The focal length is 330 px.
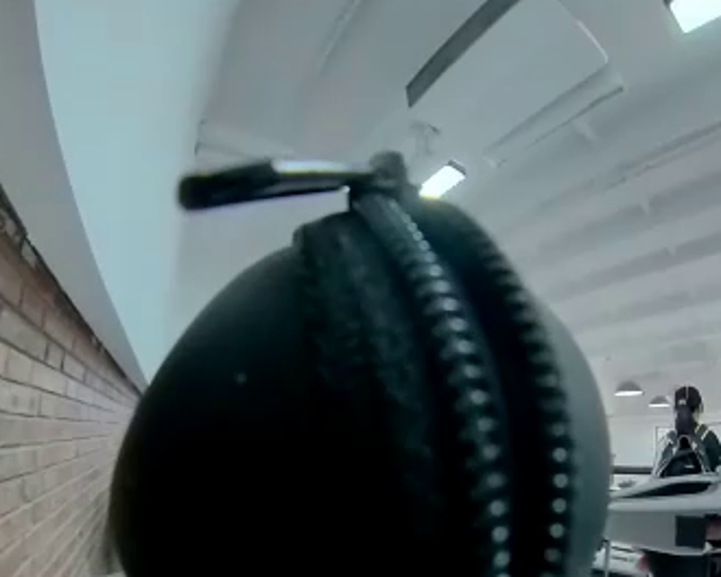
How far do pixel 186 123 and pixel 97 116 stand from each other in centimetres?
102.8

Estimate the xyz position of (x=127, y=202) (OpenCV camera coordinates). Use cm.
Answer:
(-44.4, -19.6, 58.2)

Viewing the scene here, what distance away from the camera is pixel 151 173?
768 millimetres

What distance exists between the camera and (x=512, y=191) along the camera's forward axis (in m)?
3.058

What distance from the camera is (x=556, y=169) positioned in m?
2.766

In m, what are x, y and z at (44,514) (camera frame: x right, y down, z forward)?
(-0.711, 0.450, 0.423)

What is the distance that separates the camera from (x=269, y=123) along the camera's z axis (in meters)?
2.211

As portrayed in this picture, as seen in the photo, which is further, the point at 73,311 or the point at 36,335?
the point at 73,311

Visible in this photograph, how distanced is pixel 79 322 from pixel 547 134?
7.459 feet

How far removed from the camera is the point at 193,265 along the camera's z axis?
308.5cm

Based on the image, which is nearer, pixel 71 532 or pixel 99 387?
pixel 71 532

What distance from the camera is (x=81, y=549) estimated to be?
0.619m

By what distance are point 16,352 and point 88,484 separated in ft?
2.575

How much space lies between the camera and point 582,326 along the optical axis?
5.433m

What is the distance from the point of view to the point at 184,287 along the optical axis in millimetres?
2999

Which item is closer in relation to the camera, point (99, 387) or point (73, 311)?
point (73, 311)

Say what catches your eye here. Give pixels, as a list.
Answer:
- glasses case (337, 490)

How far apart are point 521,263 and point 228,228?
338.9cm
